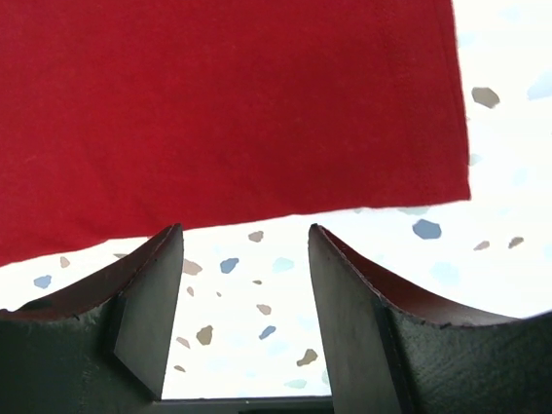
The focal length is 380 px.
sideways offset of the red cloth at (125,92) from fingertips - Left 3 inches.
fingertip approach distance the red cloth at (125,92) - 4 inches.
